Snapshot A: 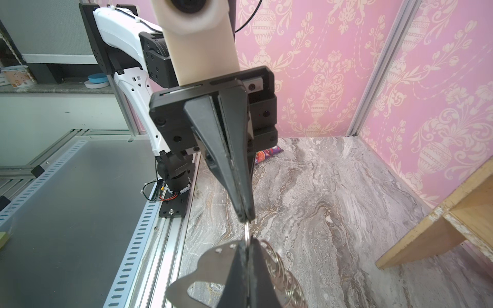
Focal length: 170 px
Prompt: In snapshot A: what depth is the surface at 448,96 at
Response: That's 0.494 metres.

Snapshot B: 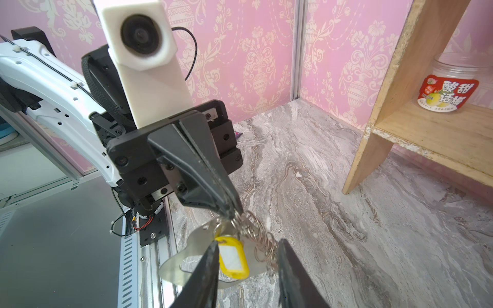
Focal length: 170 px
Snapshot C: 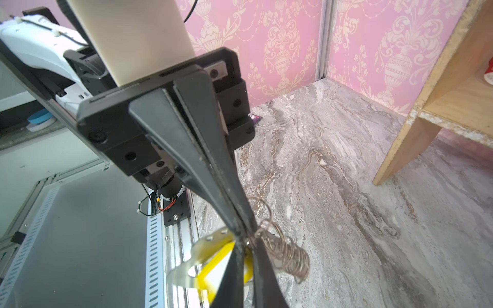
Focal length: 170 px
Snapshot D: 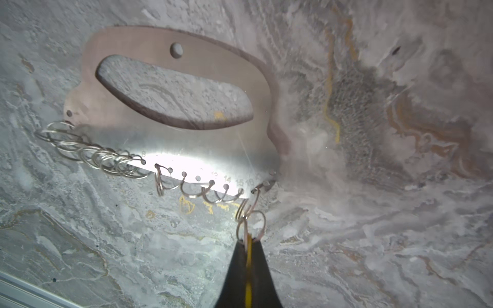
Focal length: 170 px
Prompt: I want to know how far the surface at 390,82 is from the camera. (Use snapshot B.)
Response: Around 0.285 metres.

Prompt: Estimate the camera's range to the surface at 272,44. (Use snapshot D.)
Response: That's 0.099 metres.

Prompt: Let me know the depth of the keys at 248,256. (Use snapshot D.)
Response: Its depth is about 0.079 metres.

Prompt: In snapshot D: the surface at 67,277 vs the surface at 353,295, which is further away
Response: The surface at 67,277 is further.

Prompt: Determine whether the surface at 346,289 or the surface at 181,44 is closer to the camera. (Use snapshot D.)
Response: That would be the surface at 181,44.

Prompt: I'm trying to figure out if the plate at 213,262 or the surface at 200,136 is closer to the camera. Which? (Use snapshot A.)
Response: The nearer one is the surface at 200,136.

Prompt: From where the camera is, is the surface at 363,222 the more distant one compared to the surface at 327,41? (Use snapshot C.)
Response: No

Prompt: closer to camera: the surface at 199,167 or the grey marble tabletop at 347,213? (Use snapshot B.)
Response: Pretty sure it's the surface at 199,167.

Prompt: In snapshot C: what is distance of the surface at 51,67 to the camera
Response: I'd estimate 0.245 metres.

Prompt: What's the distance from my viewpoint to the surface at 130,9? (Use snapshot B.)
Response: Roughly 0.091 metres from the viewpoint.

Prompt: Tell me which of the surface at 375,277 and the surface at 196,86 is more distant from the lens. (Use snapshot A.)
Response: The surface at 375,277 is further away.

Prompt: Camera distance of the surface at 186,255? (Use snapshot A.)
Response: Its depth is about 0.405 metres.

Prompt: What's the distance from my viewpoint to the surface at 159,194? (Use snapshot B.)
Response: It's roughly 0.158 metres from the lens.

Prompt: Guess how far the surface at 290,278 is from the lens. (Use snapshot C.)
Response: About 0.342 metres.

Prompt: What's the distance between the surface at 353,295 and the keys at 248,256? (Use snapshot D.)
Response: My estimate is 0.145 metres.

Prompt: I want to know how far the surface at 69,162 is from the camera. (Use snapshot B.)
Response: Looks like 0.619 metres.

